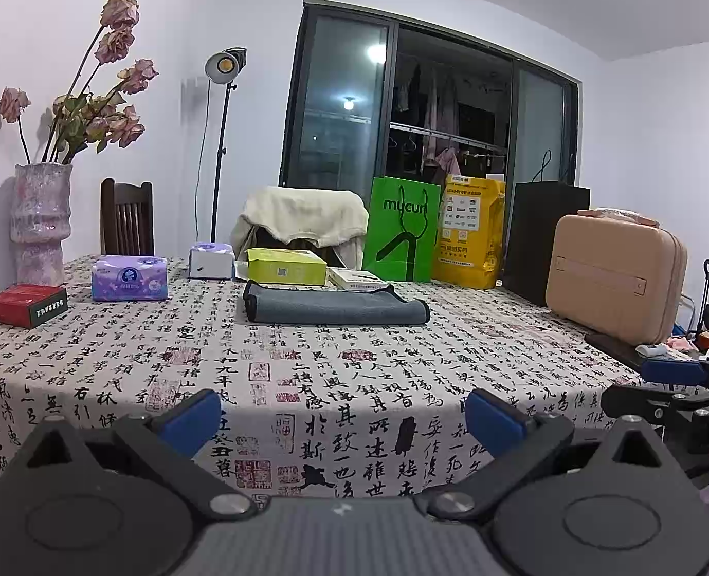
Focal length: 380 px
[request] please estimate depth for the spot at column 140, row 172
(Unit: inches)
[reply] I'd say 51.8 in.
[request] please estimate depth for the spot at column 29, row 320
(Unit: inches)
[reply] I'd say 14.7 in.
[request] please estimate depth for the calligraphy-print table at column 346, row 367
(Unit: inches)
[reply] I'd say 16.9 in.
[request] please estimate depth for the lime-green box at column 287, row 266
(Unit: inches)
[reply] I'd say 31.9 in.
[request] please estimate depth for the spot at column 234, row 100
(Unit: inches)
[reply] I'd say 79.7 in.
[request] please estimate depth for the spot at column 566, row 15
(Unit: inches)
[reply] I'd say 92.4 in.
